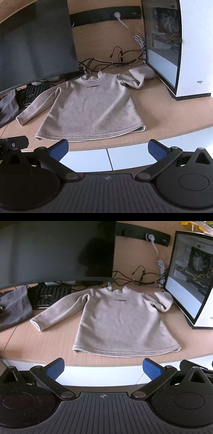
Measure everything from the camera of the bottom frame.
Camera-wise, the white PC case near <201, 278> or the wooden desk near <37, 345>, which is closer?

The wooden desk, it seems.

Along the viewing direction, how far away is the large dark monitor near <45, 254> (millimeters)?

The depth is 405 mm.

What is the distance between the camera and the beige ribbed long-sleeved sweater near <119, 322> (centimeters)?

About 43 cm from the camera.

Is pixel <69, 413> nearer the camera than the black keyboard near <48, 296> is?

Yes

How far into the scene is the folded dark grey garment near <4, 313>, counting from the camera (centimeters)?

I'd estimate 40 cm.

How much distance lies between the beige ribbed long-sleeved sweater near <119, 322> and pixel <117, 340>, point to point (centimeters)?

Somewhere around 8 cm.

